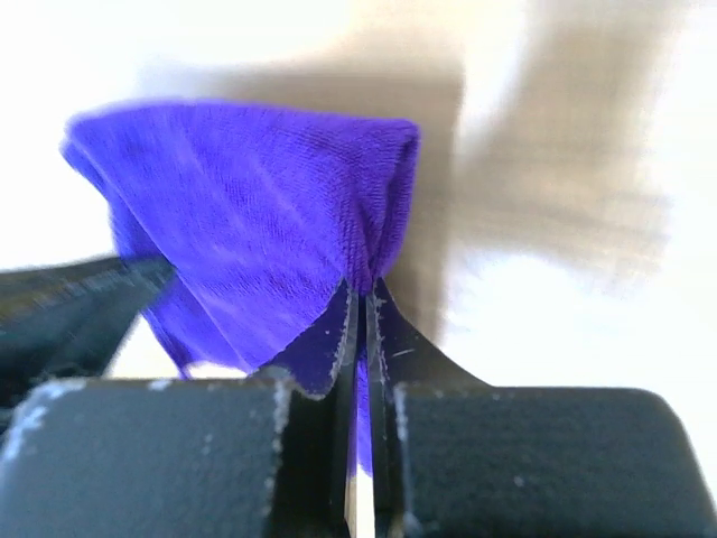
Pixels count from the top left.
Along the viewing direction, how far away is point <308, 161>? 15.1 centimeters or so.
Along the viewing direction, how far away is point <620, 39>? 12.4 centimeters or so.
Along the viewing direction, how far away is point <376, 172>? 15.0 centimeters or so.
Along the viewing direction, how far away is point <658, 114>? 12.6 centimeters or so.
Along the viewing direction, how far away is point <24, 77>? 27.5 centimeters or so.
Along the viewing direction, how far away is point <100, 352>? 20.2 centimeters or so.
